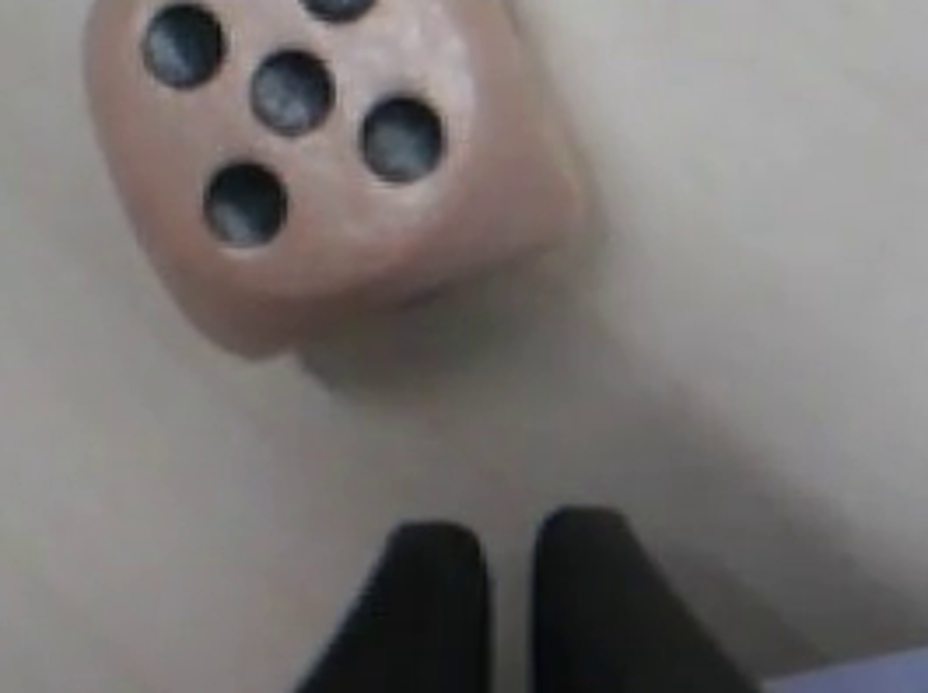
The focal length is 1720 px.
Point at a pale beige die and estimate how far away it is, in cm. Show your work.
Position in the image: (421, 180)
Opposite edges: (118, 179), (514, 21)
Size in pixels = √((514 - 118)² + (179 - 21)²) = 426 px
True size ≈ 2.9 cm
Distance from the camera = focal length · true size / size in pixels = 1720 · 2.9 / 426 = 11.7 cm
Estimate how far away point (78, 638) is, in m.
0.14
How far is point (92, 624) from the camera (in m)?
0.14
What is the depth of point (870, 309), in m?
0.14
